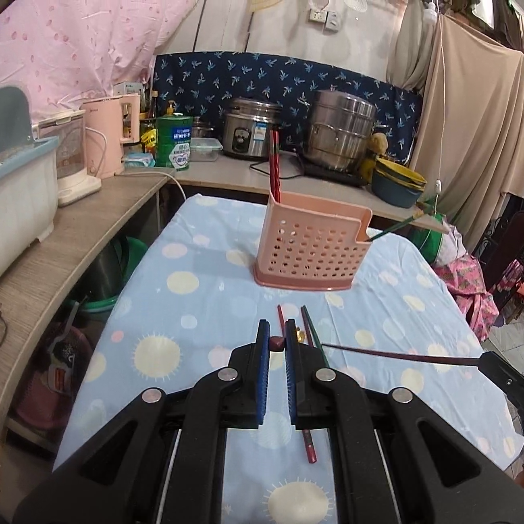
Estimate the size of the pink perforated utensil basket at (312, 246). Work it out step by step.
Actual size ≈ 15.9 cm
Opposite edges: (305, 290), (323, 198)
Size in the image = √((323 − 305)² + (290 − 198)²) = 94 px
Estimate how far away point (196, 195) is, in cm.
66.5
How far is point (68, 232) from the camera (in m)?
0.35
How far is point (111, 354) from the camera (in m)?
0.25
